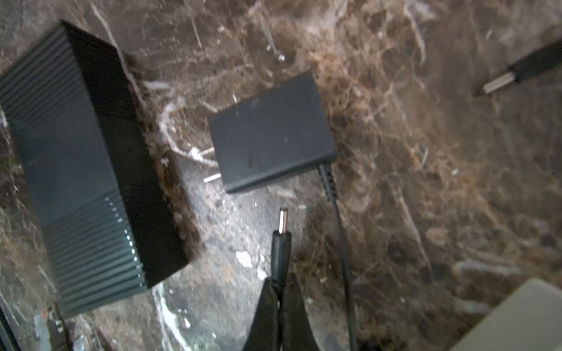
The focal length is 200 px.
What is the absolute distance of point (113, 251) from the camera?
10.0 cm

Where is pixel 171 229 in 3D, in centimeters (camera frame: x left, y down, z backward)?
(6.6, 3.2, -11.9)

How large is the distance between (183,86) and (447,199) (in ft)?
0.488

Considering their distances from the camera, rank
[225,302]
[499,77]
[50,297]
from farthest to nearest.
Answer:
[50,297], [225,302], [499,77]

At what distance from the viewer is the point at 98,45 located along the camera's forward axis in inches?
4.67

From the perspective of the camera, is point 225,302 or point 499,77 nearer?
point 499,77

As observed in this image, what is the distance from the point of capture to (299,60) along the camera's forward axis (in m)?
0.102

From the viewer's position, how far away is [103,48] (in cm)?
12.1

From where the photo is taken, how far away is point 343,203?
9.9cm

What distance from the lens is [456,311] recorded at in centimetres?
8.9

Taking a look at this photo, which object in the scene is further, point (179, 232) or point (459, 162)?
point (179, 232)

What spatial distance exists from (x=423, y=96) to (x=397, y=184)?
0.128 feet

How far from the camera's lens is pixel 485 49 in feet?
0.274

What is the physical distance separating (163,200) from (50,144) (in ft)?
0.222

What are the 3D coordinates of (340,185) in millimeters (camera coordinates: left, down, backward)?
(-30, 5, -99)

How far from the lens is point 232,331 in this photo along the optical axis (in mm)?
115

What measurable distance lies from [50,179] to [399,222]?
7.43 inches

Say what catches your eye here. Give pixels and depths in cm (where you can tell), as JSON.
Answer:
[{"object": "plug", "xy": [281, 243]}, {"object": "adapter", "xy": [270, 133], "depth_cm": 7.9}, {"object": "switch", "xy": [75, 182], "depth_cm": 10.7}]
